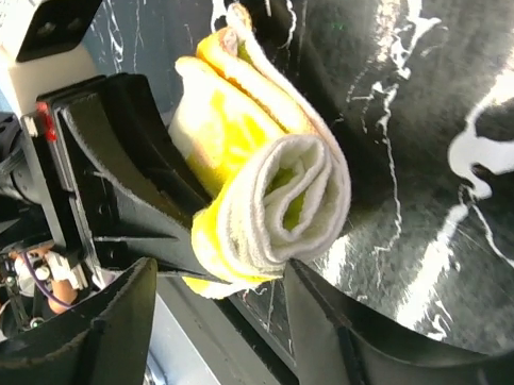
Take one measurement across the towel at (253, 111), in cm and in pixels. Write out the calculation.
Real span ≈ 10.9 cm
Edge pixels: (240, 6), (275, 278)
Apparent span = √((275 − 240)² + (278 − 6)²) = 274 px
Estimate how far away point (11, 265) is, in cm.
140.2
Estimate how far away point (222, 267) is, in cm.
14.9
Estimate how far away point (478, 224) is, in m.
0.122
